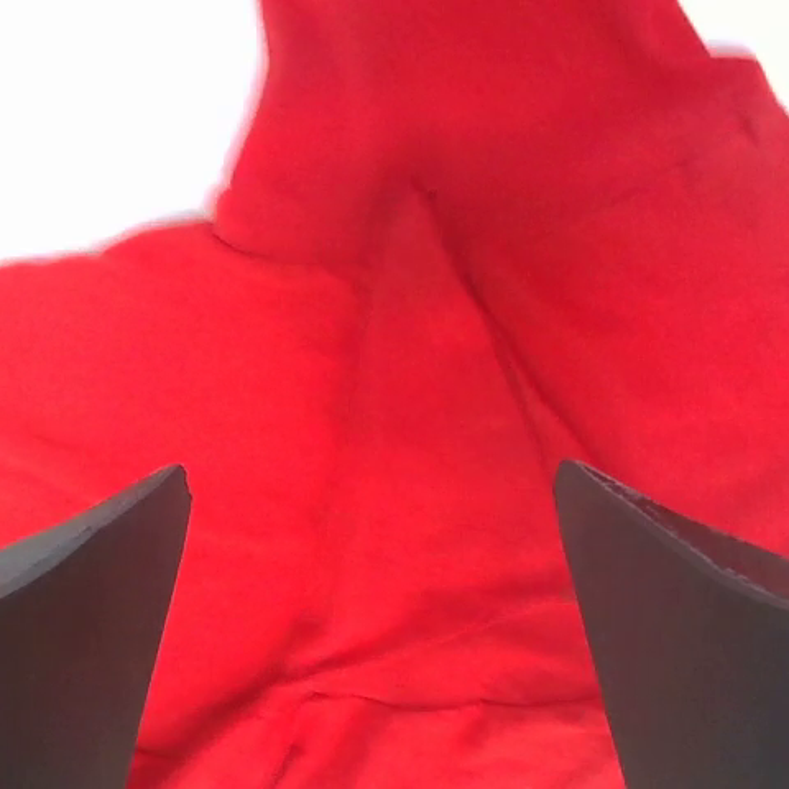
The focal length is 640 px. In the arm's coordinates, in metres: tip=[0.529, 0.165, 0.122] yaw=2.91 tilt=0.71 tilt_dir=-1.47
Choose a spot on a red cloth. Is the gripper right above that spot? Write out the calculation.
Red cloth: pixel (518, 237)
Going straight down, the gripper lands at: (445, 395)
Offset right in the picture ≈ 0.025 m
Offset up in the picture ≈ 0.056 m
Picture right, in the arm's axes = (cos(yaw), sin(yaw)) = (cos(2.91), sin(2.91)) = (-0.973, 0.230)
Picture up, in the arm's axes = (-sin(yaw), cos(yaw)) = (-0.230, -0.973)
Move = offset right * picture right + offset up * picture up = 0.025 * (-0.973, 0.230) + 0.056 * (-0.230, -0.973) = (-0.037, -0.049) m
Target = tip + move = (0.529, 0.165) + (-0.037, -0.049) = (0.492, 0.116) m
Length of the move = sqrt((-0.037)^2 + (-0.049)^2) = 0.061 m
Lined up (within 0.02 m)? 0.061 >= 0.02, so no
